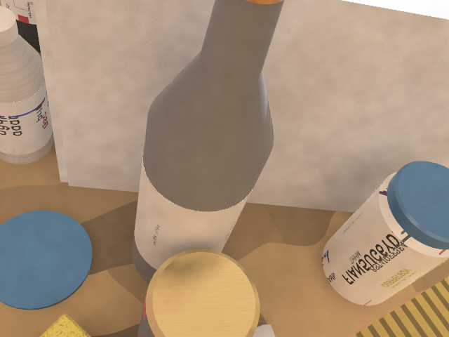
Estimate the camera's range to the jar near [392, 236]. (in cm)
Somewhere near 34.2 centimeters.
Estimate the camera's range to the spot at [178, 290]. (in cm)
Somewhere near 29.4 centimeters.
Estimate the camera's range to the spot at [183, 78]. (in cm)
Somewhere near 24.0 centimeters.
